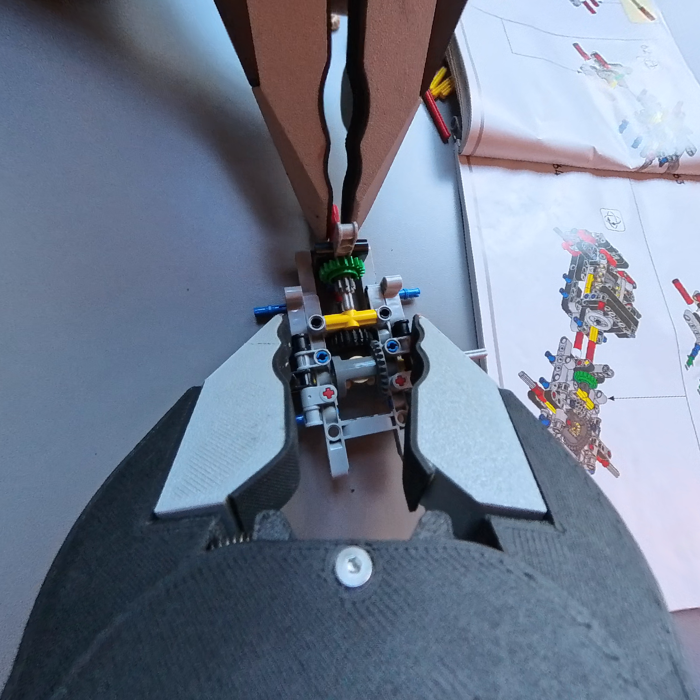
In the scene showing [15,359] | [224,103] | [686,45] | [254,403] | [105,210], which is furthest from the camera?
[686,45]

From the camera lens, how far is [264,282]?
6.62 inches

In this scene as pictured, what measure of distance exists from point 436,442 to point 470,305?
129 millimetres

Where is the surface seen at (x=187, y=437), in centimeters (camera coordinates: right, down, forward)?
(-3.9, 2.1, 7.6)

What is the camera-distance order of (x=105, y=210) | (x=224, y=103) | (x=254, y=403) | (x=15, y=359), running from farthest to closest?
1. (x=224, y=103)
2. (x=105, y=210)
3. (x=15, y=359)
4. (x=254, y=403)

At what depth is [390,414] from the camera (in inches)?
5.67

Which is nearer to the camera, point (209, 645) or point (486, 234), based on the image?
point (209, 645)

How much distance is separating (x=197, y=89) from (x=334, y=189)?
0.10 metres

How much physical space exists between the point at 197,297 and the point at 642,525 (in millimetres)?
259

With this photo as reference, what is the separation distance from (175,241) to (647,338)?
0.28m

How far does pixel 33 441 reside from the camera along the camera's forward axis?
0.14 meters

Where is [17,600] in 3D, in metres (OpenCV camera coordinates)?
(-0.131, 0.098, 0.126)

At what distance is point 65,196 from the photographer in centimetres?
16.3

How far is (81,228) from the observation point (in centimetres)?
16.0

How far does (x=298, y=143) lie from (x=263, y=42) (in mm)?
29

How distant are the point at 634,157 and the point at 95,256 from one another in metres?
0.33

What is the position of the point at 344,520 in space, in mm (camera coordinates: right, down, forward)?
(-3, 80, 148)

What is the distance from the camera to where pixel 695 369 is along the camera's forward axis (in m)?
0.19

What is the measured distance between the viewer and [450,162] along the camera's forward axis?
0.666ft

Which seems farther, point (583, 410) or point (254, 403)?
point (583, 410)

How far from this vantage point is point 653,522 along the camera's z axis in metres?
0.17

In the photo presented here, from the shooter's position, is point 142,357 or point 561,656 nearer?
point 561,656

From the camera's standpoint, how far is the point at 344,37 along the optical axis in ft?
0.69
